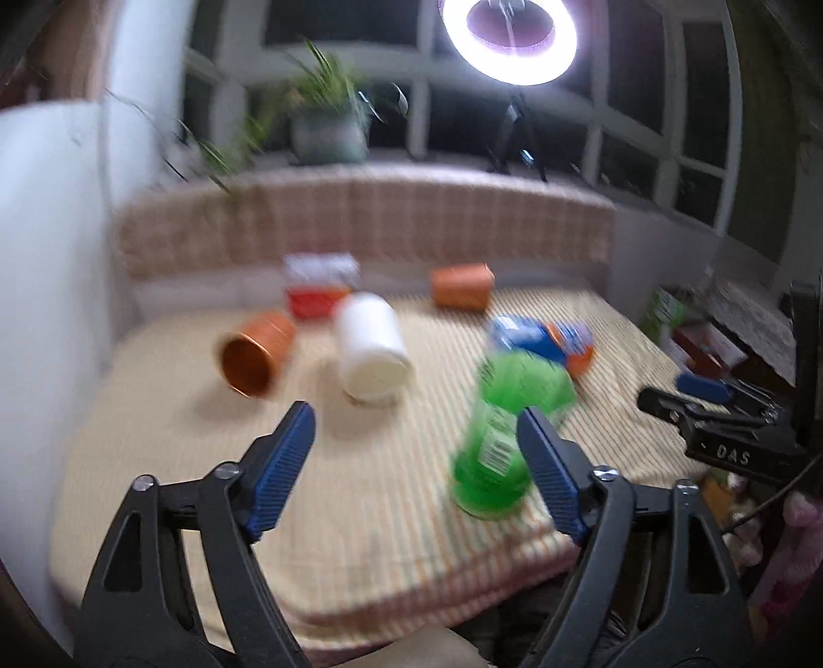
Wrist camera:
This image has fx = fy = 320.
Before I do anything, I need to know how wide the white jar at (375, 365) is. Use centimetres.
approx. 6.0 centimetres
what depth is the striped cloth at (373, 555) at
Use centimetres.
approx. 17.5 centimetres
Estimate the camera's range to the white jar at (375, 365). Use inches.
approx. 10.9 inches
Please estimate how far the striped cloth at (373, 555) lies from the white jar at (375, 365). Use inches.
approx. 6.3 inches
